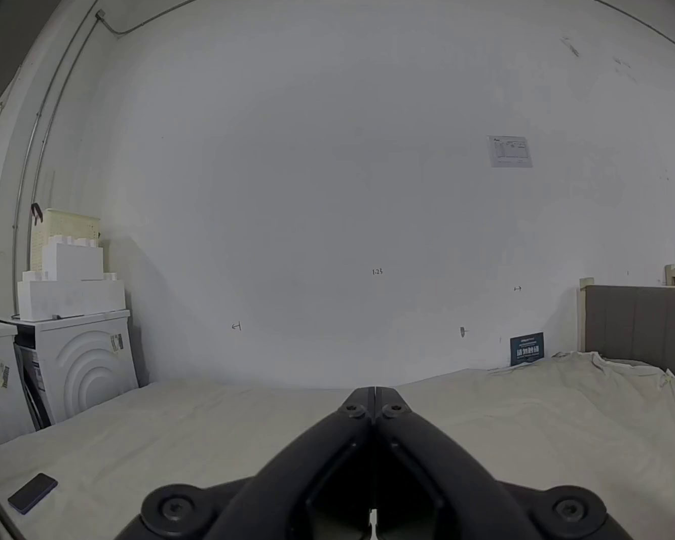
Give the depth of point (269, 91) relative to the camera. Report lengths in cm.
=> 125.6 centimetres.
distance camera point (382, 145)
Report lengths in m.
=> 1.172 metres.
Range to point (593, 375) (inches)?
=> 26.1 inches.
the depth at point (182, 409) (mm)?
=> 878 millimetres.
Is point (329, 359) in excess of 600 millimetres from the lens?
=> Yes.
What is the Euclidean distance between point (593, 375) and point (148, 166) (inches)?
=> 89.2 inches.
